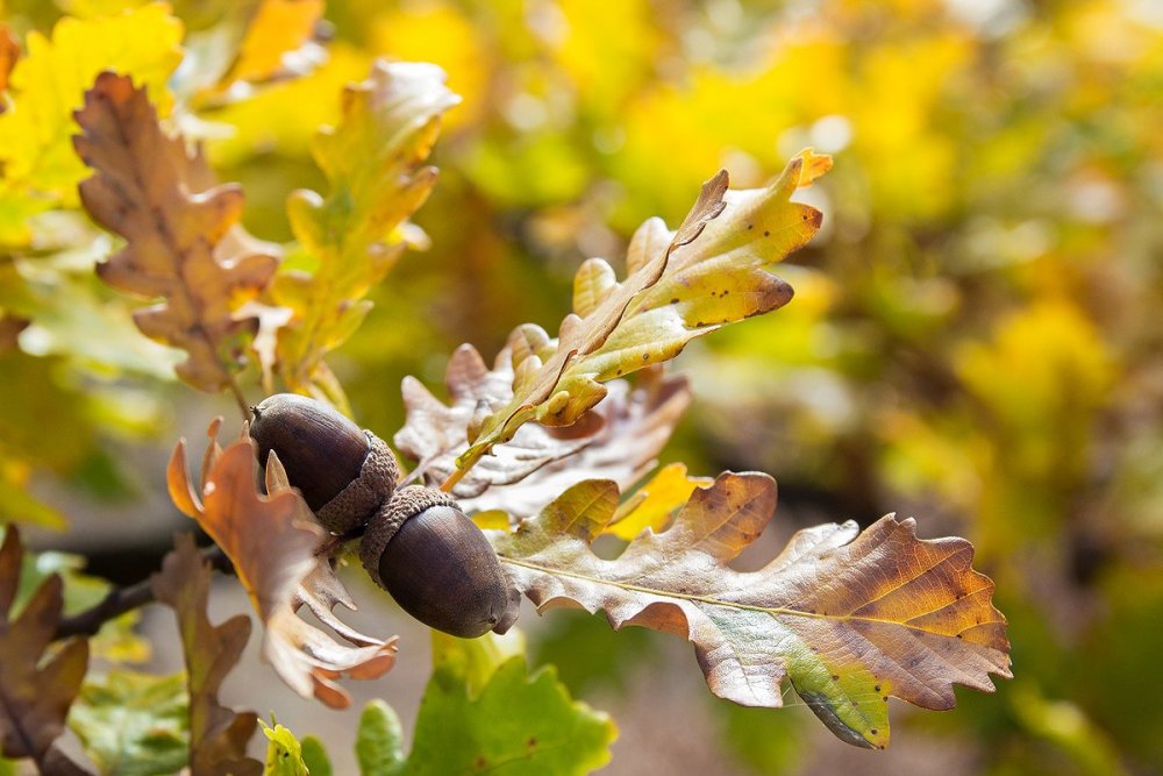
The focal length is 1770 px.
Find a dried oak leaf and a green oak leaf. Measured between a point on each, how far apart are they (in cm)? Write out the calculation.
Dried oak leaf: pixel (783, 605), depth ≈ 28.7 cm
Green oak leaf: pixel (656, 300), depth ≈ 29.0 cm
Gap in the image plane ≈ 5.4 cm
Depth gap = 29.0 − 28.7 = 0.3 cm
Straight-line distance = √(gap in the image plane² + depth gap²) = √(5.4² + 0.3²) = 5.4 cm
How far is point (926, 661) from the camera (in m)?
0.281
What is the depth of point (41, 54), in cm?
34.6
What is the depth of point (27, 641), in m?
0.330
